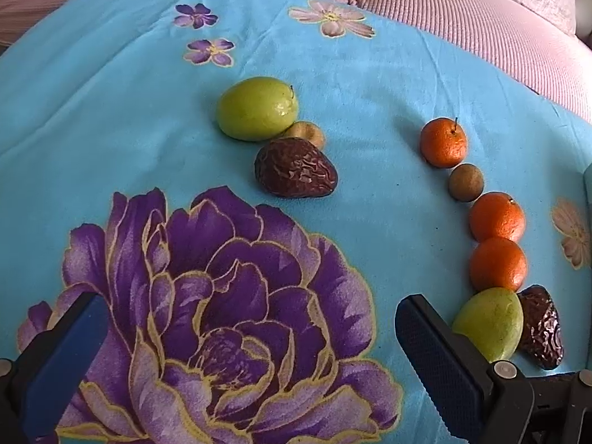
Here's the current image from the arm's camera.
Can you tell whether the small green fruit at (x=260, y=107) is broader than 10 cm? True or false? false
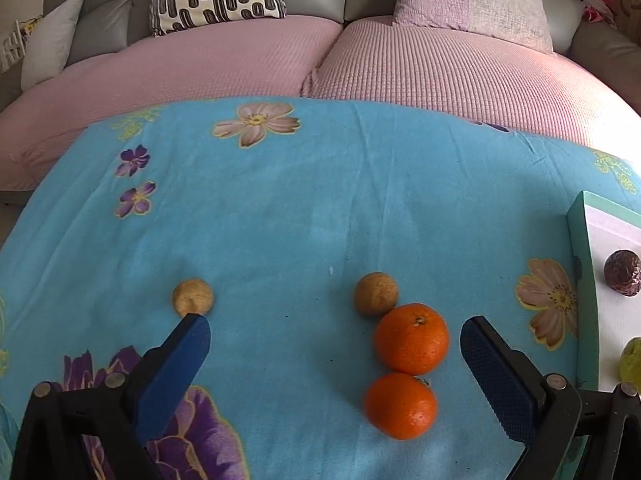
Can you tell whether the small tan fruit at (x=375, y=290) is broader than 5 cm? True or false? false
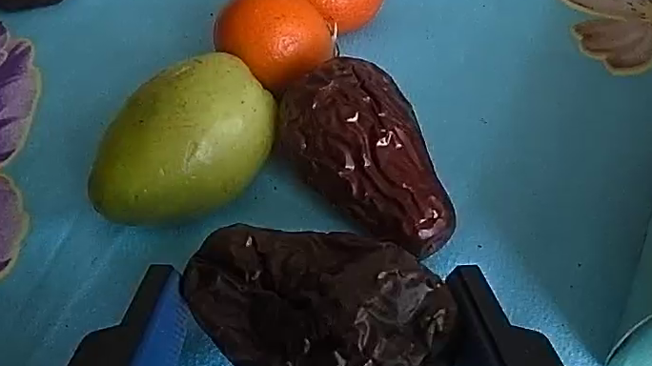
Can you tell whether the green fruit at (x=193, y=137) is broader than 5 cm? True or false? false
